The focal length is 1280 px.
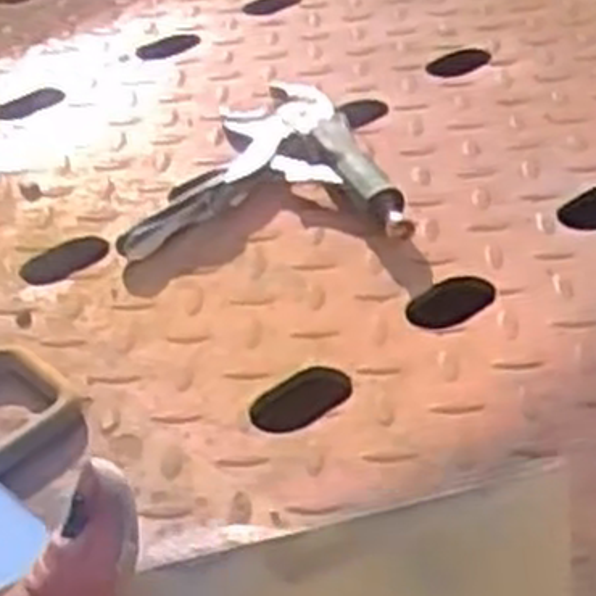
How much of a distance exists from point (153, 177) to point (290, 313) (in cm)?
19.3

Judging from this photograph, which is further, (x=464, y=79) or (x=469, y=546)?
(x=464, y=79)

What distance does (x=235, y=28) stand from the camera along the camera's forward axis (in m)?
1.042

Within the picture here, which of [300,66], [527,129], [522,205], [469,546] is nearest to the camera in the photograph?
[469,546]

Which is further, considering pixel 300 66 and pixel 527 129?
pixel 300 66

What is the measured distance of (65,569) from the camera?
0.281m

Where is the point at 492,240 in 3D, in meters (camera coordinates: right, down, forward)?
(0.110, -0.032, 0.732)

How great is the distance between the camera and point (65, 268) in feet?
2.453

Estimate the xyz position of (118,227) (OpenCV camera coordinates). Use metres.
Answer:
(-0.109, -0.042, 0.773)

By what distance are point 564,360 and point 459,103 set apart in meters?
0.306

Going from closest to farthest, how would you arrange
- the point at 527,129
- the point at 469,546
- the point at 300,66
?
the point at 469,546 → the point at 527,129 → the point at 300,66

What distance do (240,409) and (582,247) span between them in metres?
0.226

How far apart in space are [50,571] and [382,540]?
0.246 feet

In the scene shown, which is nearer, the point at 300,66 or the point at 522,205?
the point at 522,205

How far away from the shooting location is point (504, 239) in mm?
731

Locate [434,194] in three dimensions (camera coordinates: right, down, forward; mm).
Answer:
(83, -63, 786)

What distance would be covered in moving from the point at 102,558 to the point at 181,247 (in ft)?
1.557

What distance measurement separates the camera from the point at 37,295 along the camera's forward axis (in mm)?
719

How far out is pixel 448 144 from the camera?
2.731ft

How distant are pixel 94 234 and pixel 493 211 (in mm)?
239

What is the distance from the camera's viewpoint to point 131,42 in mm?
1032

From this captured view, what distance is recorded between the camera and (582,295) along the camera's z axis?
675 millimetres

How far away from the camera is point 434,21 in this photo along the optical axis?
101.2 cm
